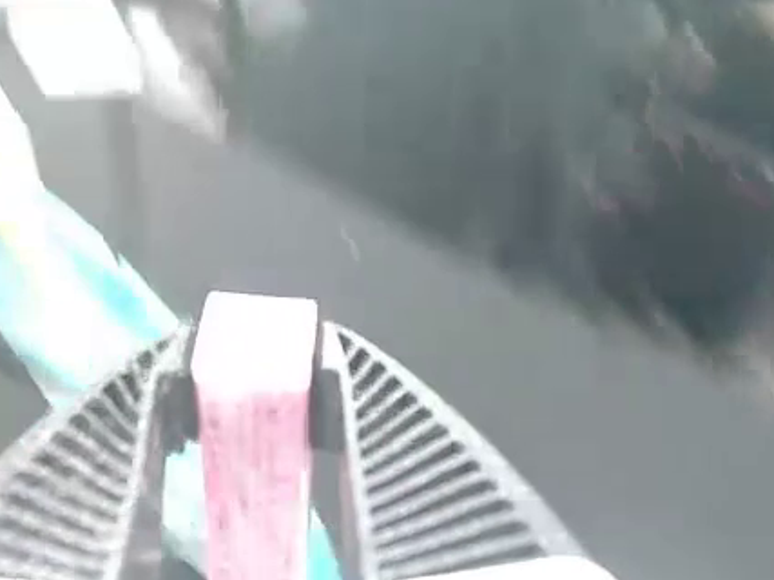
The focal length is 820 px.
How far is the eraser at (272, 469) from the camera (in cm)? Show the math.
Actual span ≈ 1.7 cm
Endpoints: (204, 466), (311, 471)
Span in pixels = √((311 - 204)² + (471 - 466)²) = 107 px
Distance = focal length × actual span / span in pixels = 820 × 1.7 / 107 = 13.0 cm
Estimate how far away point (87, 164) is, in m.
0.645
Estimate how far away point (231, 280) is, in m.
0.540
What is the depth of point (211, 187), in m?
0.632
